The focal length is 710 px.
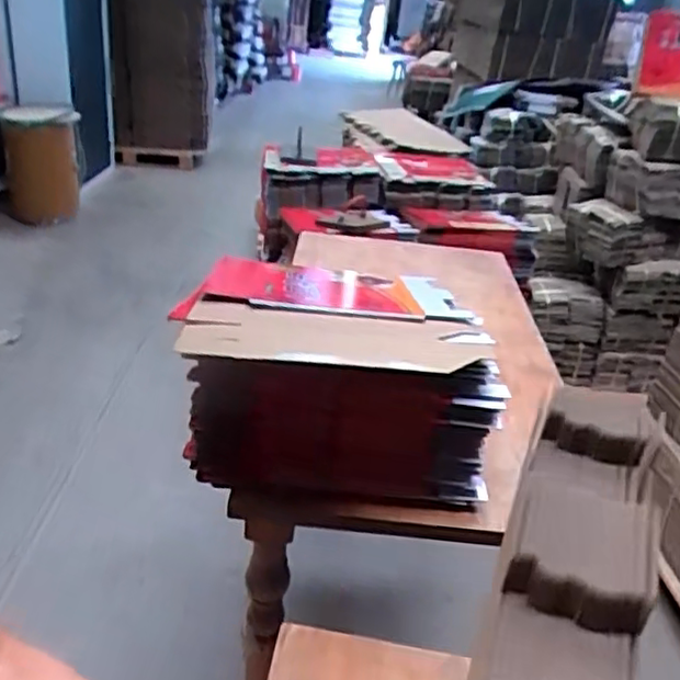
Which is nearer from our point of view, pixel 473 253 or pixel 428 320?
pixel 428 320

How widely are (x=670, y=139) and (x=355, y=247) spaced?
4.002 ft

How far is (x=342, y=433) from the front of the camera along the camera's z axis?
101.7 centimetres

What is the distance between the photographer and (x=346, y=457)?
1.034 meters

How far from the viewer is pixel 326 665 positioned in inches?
31.20

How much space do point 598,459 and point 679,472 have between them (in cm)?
161.2

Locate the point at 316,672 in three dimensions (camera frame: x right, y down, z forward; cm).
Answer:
(-2.6, 36.7, 78.6)

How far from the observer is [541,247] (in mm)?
2860

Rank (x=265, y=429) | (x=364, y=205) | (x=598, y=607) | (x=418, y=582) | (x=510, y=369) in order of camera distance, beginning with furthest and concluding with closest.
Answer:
(x=364, y=205), (x=418, y=582), (x=510, y=369), (x=265, y=429), (x=598, y=607)

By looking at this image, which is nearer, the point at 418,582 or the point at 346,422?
the point at 346,422

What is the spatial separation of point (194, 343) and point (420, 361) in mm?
283

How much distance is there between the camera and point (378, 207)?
2.749 metres

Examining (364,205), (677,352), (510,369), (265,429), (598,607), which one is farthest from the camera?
(364,205)

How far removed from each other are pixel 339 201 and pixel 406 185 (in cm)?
30.3

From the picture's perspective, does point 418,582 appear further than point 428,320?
Yes

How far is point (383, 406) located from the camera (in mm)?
1003

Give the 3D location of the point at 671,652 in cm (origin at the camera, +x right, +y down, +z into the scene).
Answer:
(90.0, 84.7, 193.7)

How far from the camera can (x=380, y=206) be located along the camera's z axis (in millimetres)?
2742

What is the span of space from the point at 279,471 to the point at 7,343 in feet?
6.691

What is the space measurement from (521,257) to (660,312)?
600 mm

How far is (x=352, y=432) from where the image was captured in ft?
3.349

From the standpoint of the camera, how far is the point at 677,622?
1.960 metres

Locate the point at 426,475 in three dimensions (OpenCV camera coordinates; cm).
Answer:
(12.6, 19.9, 104.6)
